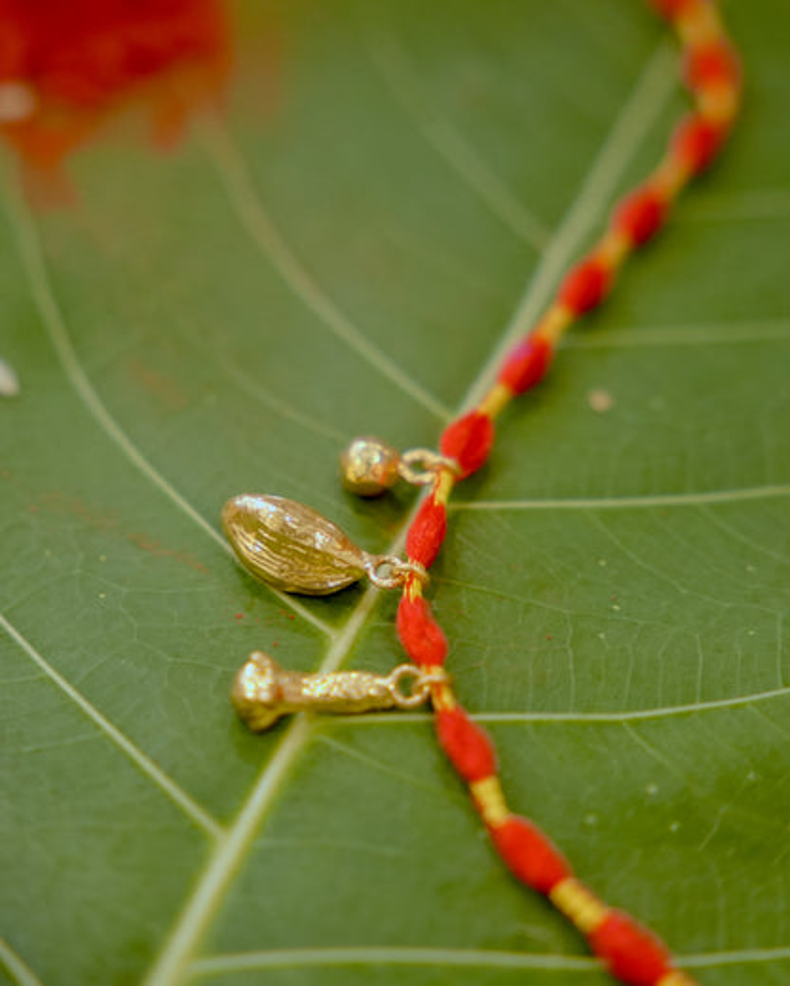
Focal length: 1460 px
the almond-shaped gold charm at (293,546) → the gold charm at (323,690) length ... 0.9 cm
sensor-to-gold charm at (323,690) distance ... 8.0 cm
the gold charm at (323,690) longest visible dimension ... 1.2 cm
